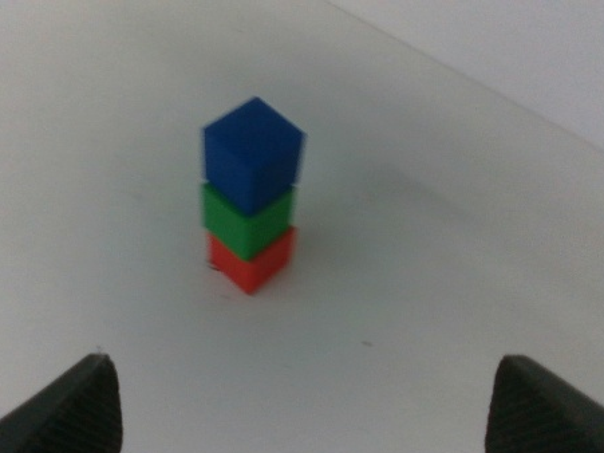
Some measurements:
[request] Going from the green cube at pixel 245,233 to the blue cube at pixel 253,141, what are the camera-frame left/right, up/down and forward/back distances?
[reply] 0.7 cm right; 5.9 cm up; 3.9 cm back
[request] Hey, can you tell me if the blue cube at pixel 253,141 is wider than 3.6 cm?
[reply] yes
